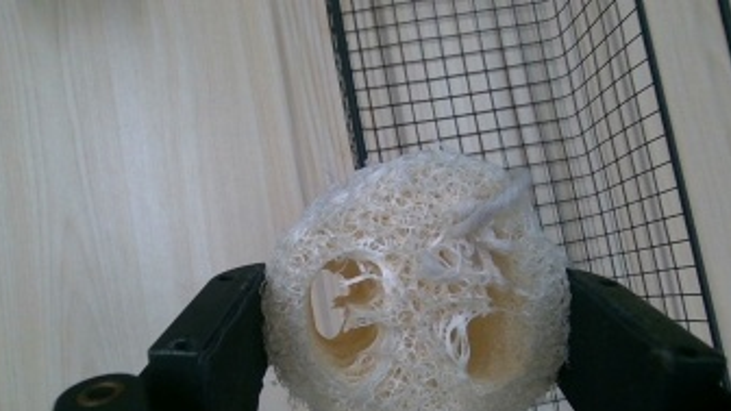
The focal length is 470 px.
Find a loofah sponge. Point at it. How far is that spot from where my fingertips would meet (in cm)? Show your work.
Where the fingertips would meet: at (399, 288), depth ≈ 11.2 cm
Loofah sponge: at (416, 290), depth ≈ 8.2 cm
Ahead = object depth - fingertip depth = 8.2 - 11.2 = -3.0 cm
Right of the fingertips ≈ 0.1 cm
Down from the fingertips ≈ -0.1 cm
Distance = sqrt(ahead^2 + right^2 + down^2) = sqrt((-3.0)^2 + 0.1^2 + (-0.1)^2) = 3.0 cm
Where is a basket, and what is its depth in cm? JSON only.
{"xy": [514, 81], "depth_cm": 30.1}
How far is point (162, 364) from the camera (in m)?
0.066
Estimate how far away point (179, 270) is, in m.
0.280
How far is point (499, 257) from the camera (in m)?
0.086
